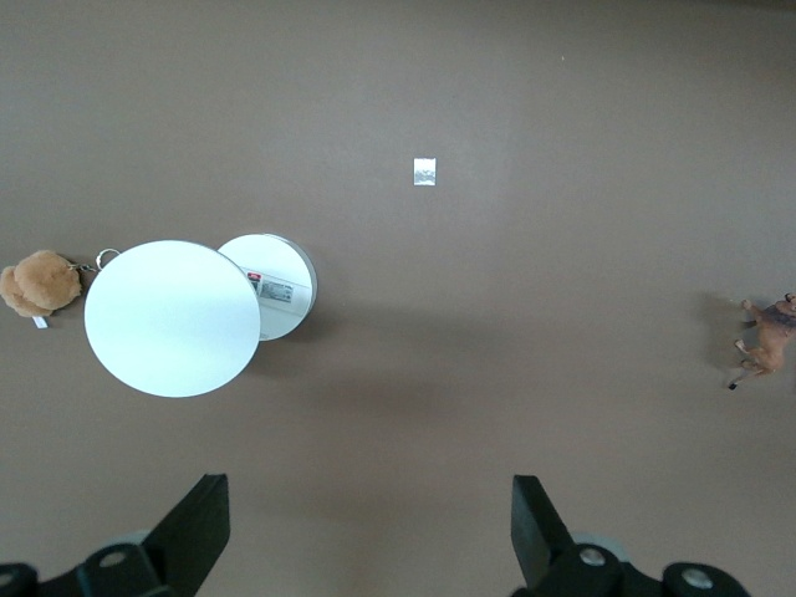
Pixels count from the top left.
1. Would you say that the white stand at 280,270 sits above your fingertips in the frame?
yes
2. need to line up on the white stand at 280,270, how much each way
left by 12.2 cm / up by 6.7 cm
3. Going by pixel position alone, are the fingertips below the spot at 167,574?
no
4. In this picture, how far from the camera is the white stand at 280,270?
about 52.2 cm
